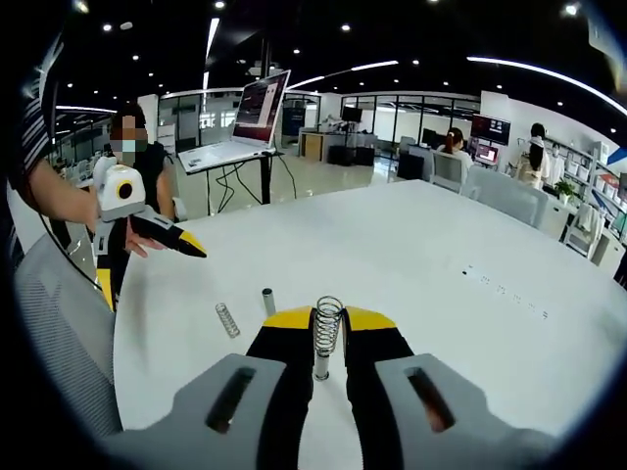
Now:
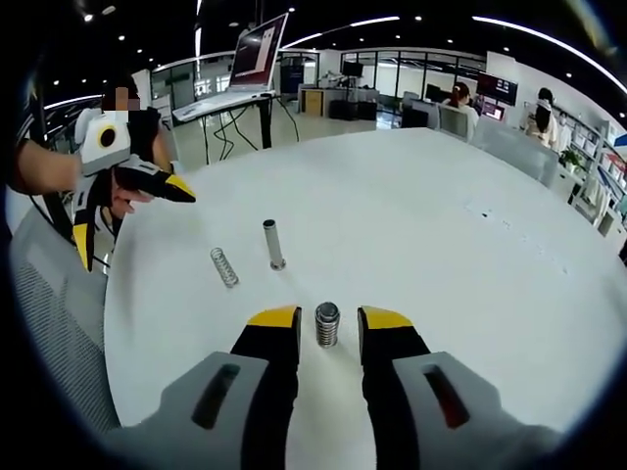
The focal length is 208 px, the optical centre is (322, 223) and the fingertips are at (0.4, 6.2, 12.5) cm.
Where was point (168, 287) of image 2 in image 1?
[178, 330]
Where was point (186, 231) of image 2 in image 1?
[194, 281]
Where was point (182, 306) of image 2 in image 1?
[191, 348]
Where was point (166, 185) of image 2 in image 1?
[179, 240]
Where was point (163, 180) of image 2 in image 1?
[176, 236]
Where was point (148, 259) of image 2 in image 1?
[158, 302]
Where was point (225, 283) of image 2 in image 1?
[228, 333]
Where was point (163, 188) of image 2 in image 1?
[176, 242]
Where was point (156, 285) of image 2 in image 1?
[167, 326]
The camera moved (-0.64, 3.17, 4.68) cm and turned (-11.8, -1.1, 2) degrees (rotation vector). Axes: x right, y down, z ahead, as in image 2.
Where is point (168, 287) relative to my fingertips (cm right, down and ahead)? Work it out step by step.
Match in image 1: (178, 330)
Lens distortion: too large to triangulate
Depth by eye ≈ 18.3 cm
Right of the camera ≈ -17.7 cm
Down from the camera ≈ 7.4 cm
Offset = (right, down, depth) − fingertips = (-17.7, 7.4, 18.3) − (0.4, 6.2, 12.5) = (-18.1, 1.2, 5.8) cm
Between the fingers? no
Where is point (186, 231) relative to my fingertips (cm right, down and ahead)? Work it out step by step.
Match in image 1: (194, 281)
Lens distortion: too large to triangulate
Depth by eye ≈ 26.4 cm
Right of the camera ≈ -20.4 cm
Down from the camera ≈ 1.2 cm
Offset = (right, down, depth) − fingertips = (-20.4, 1.2, 26.4) − (0.4, 6.2, 12.5) = (-20.8, -5.0, 13.9) cm
Between the fingers? no
